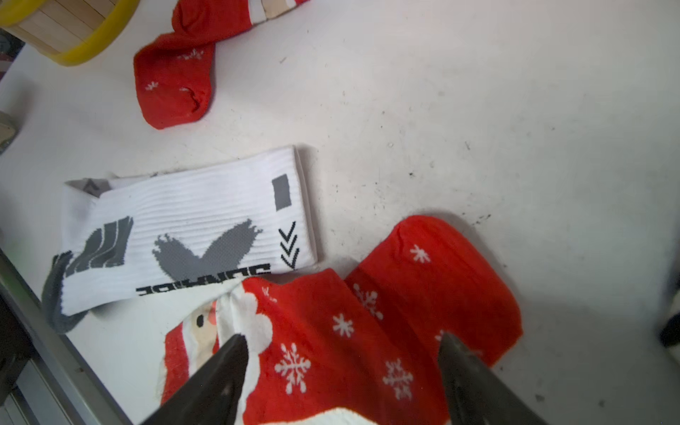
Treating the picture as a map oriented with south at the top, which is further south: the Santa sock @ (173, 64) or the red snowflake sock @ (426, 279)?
The Santa sock
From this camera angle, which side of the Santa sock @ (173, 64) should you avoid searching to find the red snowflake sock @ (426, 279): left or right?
Left
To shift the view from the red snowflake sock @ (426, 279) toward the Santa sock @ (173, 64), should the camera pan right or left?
Left
